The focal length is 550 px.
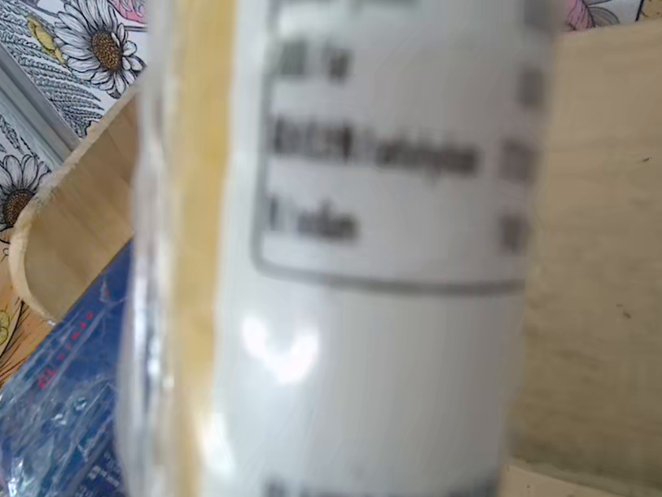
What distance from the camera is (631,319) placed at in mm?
179

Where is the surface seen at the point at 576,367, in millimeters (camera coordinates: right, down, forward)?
(75, 34, 177)

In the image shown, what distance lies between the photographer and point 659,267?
185 mm

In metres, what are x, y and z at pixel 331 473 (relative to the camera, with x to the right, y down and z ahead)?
(0.000, 0.021, 0.058)

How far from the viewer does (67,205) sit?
28.5 centimetres

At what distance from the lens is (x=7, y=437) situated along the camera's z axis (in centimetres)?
19.4

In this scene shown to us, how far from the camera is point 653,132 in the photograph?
219 mm

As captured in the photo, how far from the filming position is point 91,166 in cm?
29.5

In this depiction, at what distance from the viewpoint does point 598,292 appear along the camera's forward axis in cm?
18.8

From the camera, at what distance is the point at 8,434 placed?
0.641 ft

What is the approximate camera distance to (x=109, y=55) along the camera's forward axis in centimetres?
61.1
